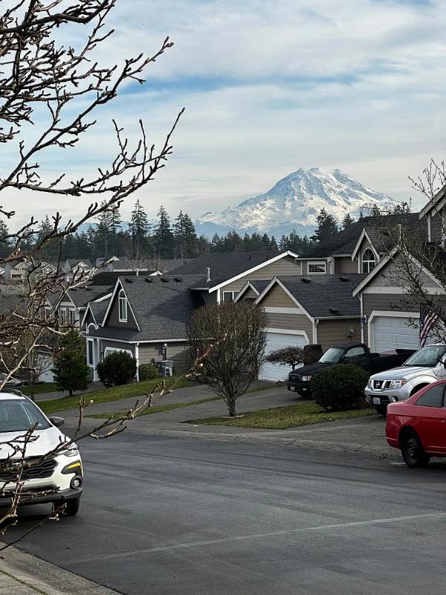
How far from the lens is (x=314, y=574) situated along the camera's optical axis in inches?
313

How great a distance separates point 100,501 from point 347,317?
2295 cm

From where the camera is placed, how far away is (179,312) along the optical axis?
4772 cm

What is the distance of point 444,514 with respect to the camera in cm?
1046

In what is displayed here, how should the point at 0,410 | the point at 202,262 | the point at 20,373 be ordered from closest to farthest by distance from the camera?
the point at 0,410, the point at 20,373, the point at 202,262

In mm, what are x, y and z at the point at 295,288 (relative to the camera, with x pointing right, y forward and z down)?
(3153, 35406, -372)

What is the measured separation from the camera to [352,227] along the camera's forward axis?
53.1 m

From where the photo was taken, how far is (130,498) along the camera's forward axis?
12.7 meters

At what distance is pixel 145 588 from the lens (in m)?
7.73

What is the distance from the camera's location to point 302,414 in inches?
969

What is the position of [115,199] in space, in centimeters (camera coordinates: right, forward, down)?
(-60, 455, -55)

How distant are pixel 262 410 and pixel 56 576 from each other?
63.2 ft

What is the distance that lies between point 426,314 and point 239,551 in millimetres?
19982

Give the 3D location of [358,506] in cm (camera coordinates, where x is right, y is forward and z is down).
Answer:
(186, 1119, 287)

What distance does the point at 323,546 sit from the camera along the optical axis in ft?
29.6

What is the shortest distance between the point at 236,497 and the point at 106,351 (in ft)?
120

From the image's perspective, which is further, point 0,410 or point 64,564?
point 0,410

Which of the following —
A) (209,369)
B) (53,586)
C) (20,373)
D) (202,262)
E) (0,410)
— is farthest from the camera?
(202,262)

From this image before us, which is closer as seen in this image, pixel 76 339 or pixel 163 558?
pixel 163 558

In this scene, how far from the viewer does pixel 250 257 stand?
181ft

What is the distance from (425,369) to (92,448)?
8997 millimetres

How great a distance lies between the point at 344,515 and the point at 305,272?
41.4 metres

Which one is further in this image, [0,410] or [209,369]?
[209,369]
